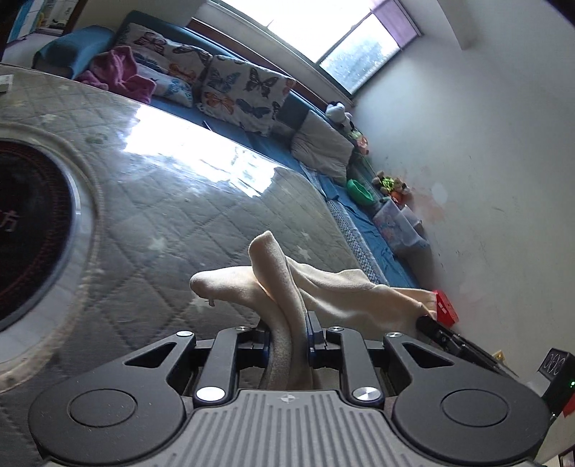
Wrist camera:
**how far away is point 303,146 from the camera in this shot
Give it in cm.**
approximately 197.4 cm

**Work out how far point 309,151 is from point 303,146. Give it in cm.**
approximately 6.7 cm

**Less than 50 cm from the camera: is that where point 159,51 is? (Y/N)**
N

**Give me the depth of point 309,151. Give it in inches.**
approximately 78.5 in

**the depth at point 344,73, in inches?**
approximately 99.0 in

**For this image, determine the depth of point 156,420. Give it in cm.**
approximately 4.7 cm

